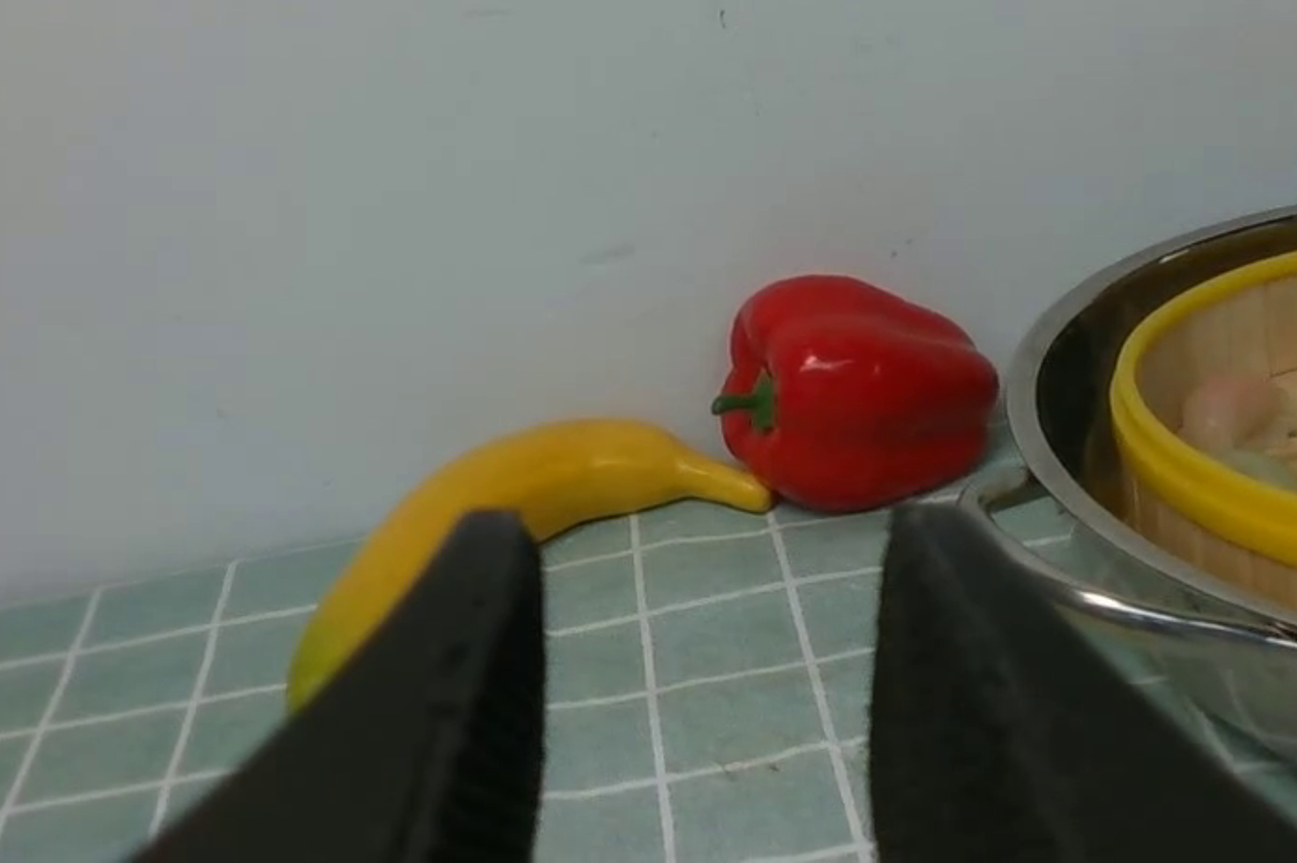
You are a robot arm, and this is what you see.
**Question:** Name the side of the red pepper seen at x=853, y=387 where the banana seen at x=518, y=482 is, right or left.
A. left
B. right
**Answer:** A. left

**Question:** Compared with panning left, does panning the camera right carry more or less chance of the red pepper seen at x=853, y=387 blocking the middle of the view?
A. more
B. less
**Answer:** A. more

